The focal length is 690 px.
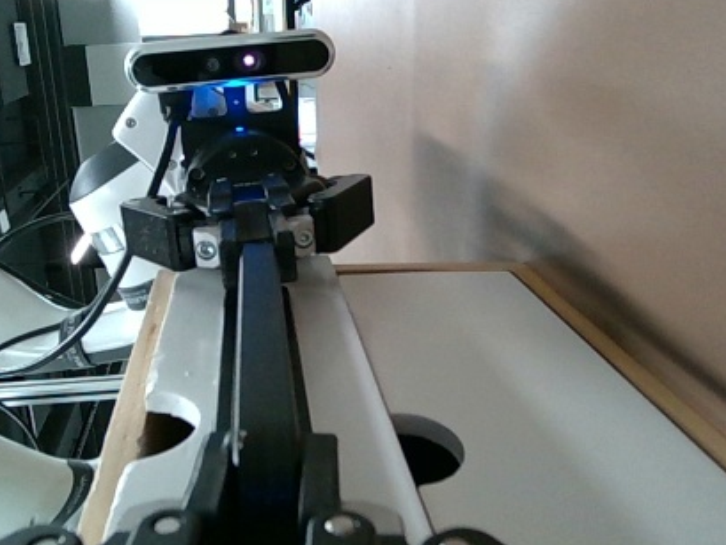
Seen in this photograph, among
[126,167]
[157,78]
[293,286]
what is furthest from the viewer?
[126,167]

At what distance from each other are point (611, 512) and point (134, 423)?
0.493 ft

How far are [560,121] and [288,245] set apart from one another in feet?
0.575

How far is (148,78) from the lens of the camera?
31.8 centimetres

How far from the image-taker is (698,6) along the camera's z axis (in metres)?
0.250

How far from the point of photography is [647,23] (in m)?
0.281

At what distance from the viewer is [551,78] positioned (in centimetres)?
36.8

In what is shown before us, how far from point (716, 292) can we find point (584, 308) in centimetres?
10.1

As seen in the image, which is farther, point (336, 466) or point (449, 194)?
point (449, 194)

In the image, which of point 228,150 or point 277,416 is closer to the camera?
point 277,416

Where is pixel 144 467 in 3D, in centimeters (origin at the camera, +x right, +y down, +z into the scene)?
(-5.6, 5.0, 17.7)

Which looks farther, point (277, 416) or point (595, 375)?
point (595, 375)

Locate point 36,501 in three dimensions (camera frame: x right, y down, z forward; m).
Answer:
(-0.312, 0.219, 0.650)

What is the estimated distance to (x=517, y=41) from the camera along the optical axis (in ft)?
1.331

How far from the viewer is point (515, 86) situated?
1.361 ft

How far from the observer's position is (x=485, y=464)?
0.231 m

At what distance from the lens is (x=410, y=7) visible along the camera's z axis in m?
0.625

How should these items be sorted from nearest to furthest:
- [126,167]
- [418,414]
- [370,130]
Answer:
[418,414] < [126,167] < [370,130]

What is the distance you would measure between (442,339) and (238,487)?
0.184 metres

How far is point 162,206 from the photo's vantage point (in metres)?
0.315

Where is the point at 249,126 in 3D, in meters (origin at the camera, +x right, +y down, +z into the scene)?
(-0.057, -0.073, 0.338)

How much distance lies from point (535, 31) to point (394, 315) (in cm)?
18.2

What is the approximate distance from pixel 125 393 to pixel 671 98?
0.235m
